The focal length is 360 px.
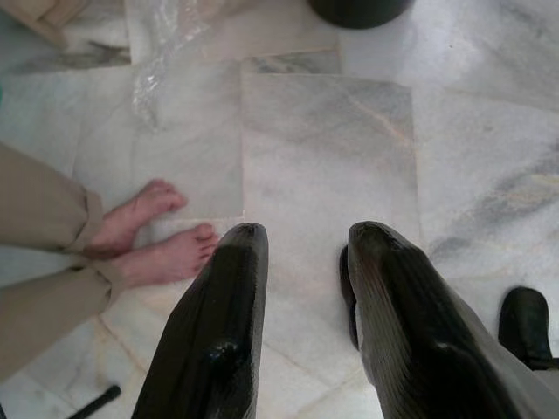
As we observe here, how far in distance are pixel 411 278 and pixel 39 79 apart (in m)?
1.003

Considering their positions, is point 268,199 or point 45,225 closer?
point 45,225

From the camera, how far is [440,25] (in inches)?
26.50

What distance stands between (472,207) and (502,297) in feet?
0.537

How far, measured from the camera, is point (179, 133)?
28.31 inches

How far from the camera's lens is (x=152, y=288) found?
70.1cm

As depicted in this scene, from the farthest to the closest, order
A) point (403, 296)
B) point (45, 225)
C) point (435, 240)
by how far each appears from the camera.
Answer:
1. point (435, 240)
2. point (45, 225)
3. point (403, 296)

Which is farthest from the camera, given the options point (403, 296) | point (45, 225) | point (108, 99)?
point (108, 99)

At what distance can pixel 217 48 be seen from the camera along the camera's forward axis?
724 millimetres

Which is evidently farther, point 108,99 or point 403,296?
point 108,99

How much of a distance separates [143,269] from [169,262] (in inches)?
1.83

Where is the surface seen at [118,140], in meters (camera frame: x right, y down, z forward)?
(-0.347, -0.141, 0.744)

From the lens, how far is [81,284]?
21.13 inches

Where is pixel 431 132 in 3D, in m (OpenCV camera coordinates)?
(0.275, -0.140, 0.654)

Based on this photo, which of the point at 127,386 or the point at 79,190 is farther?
the point at 127,386

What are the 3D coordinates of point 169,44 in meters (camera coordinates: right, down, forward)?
(-0.236, -0.343, 0.737)

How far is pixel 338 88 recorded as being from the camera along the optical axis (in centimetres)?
68.4

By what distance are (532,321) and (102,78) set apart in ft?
3.150

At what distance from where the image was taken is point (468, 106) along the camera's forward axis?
2.139ft

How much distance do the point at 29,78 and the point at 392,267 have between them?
102.1 cm

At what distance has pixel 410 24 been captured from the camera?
680mm

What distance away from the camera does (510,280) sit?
61.3 centimetres

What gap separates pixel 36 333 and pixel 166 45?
583mm
